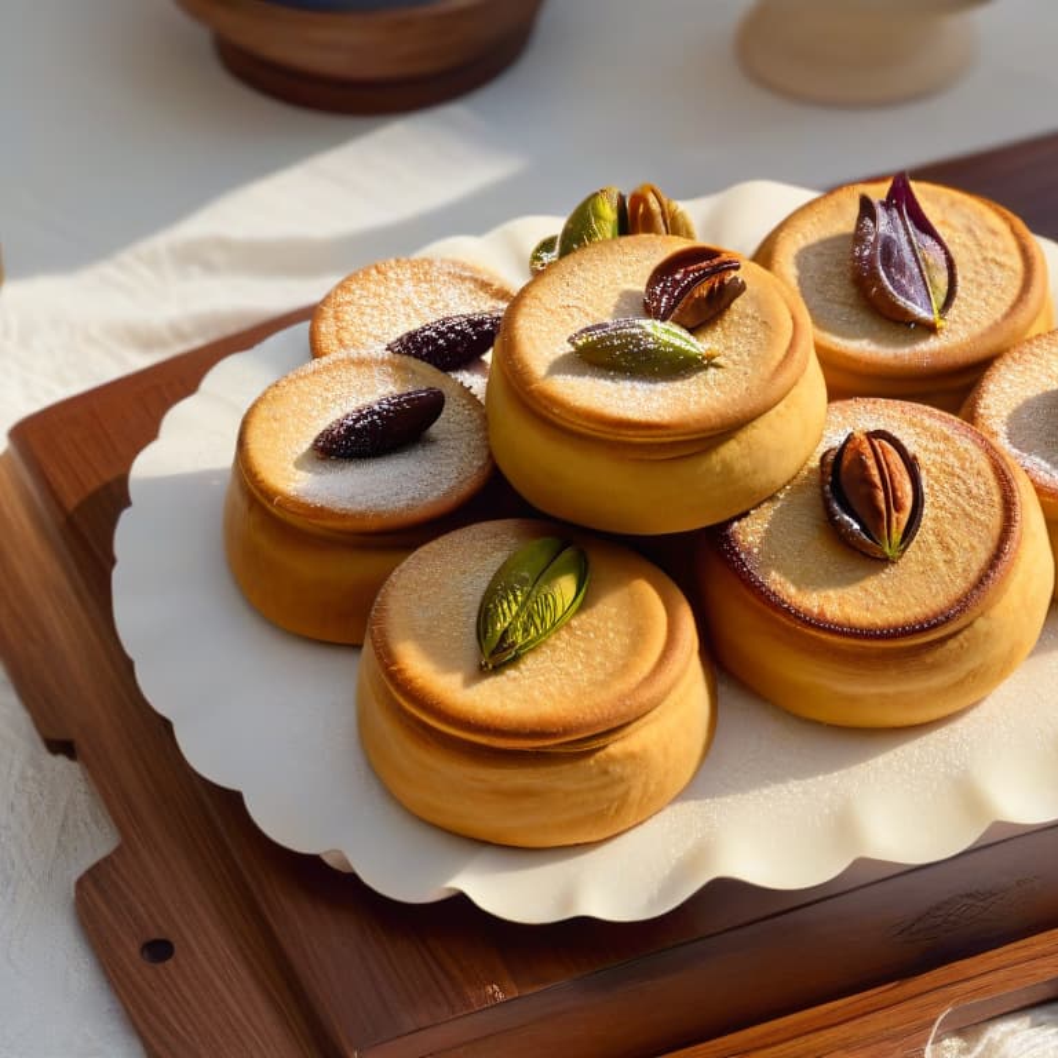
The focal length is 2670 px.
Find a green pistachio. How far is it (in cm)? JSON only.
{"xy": [642, 347], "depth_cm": 43.8}
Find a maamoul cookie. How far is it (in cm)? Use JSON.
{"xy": [537, 700], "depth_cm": 42.5}
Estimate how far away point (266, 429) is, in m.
0.464
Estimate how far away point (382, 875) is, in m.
0.433
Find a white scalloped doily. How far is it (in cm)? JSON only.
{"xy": [756, 750], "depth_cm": 45.1}
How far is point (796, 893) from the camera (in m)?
0.444
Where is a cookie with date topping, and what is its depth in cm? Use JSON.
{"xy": [652, 387], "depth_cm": 43.8}
